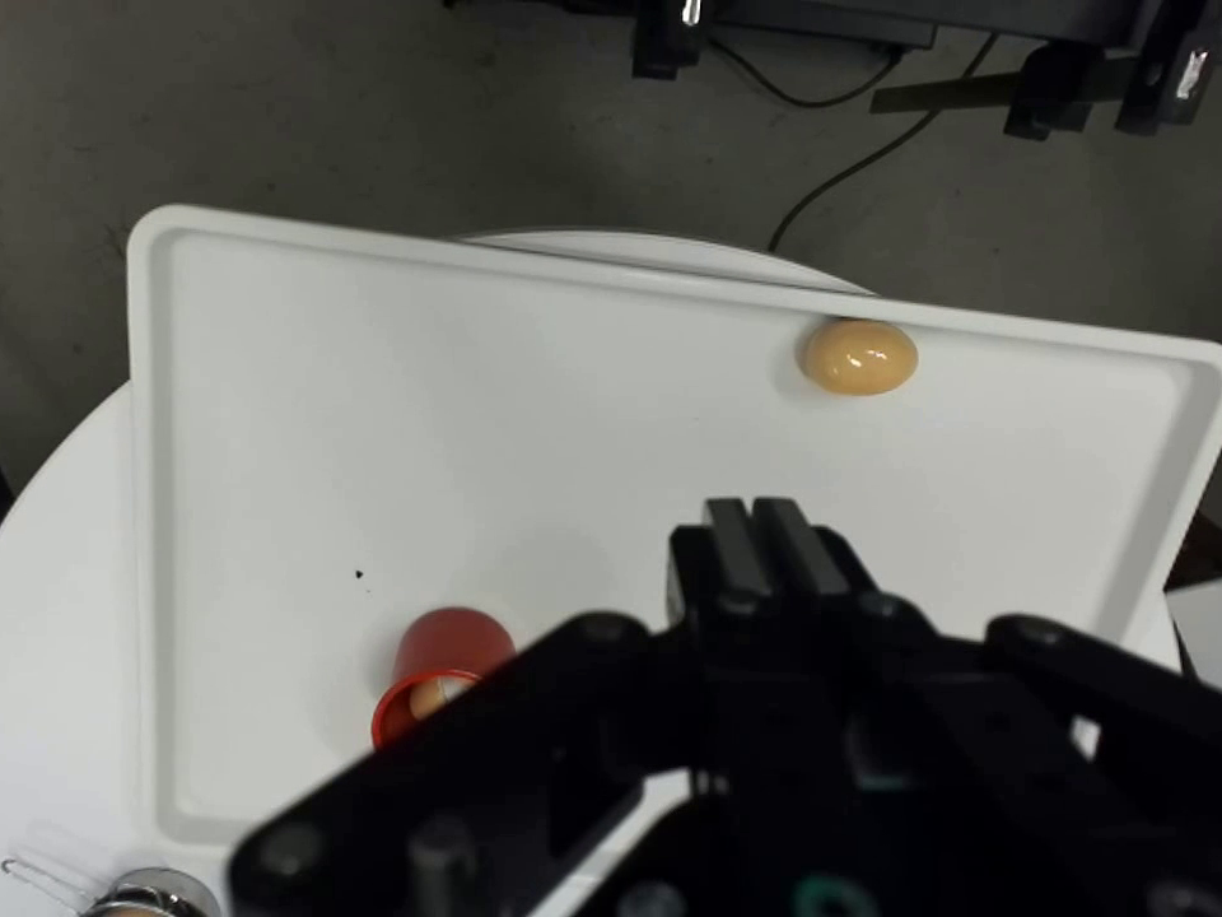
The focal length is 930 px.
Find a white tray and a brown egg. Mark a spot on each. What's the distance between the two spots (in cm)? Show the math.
White tray: at (449, 415), depth ≈ 59.5 cm
Brown egg: at (862, 352), depth ≈ 54.5 cm
Offset across the image ≈ 25.0 cm
Depth offset = 59.5 − 54.5 = 5.0 cm
Straight-line distance = √(offset across the image² + depth offset²) = √(25.0² + 5.0²) = 25.5 cm
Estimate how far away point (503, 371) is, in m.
0.58
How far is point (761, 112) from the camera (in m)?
1.31
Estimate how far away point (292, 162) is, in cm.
133.4
